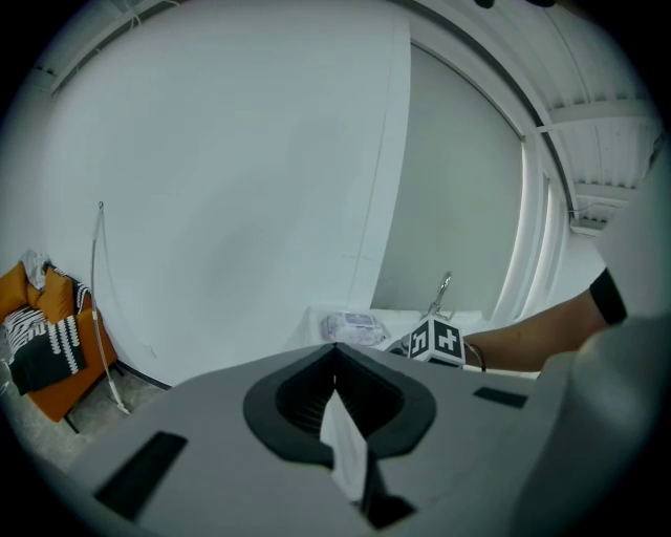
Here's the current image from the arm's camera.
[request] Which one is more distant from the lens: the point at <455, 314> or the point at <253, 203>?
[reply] the point at <455, 314>
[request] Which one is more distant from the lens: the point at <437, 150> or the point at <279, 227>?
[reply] the point at <437, 150>
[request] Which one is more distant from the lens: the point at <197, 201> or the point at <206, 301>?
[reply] the point at <206, 301>
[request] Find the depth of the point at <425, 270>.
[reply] 83.4 cm
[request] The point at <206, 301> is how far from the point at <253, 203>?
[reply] 38.7 cm
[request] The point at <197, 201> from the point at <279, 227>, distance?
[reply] 29.0 cm
